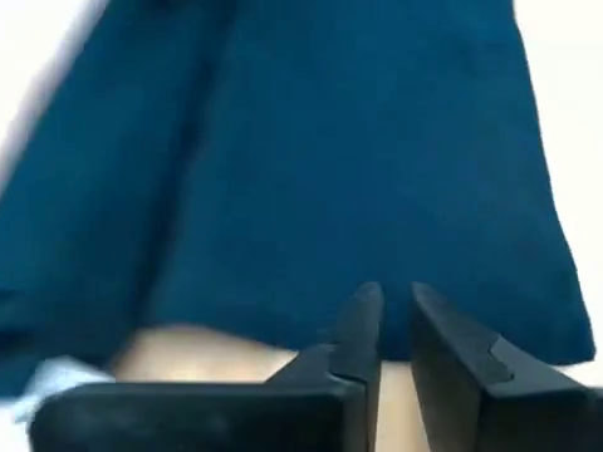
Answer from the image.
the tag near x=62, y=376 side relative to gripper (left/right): left
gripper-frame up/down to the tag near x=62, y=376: down: 3.4 cm
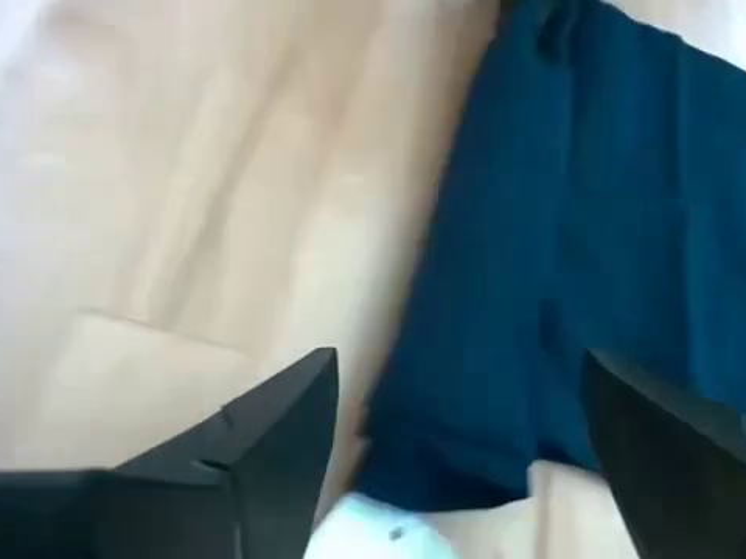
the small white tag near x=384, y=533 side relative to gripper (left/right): left
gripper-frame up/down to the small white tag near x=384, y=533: down: 5.5 cm
